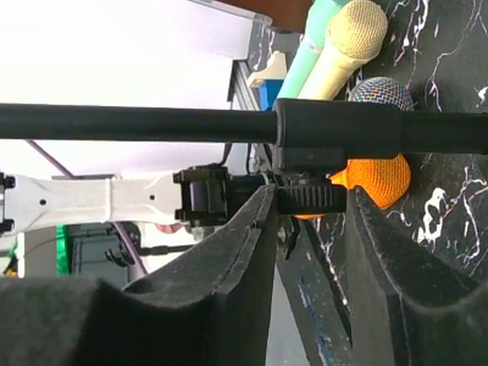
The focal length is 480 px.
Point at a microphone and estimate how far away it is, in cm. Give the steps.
Position in the image: (358, 28)
Opposite edges: (325, 45), (366, 63)
Size in pixels = √((366 − 325)² + (63 − 45)²) = 45 px
Real size ≈ 3.8 cm
Depth = focal length × real size / size in pixels = 480 × 3.8 / 45 = 40.5 cm
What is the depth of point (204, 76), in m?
0.903
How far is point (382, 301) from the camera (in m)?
0.062
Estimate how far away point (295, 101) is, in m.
0.165
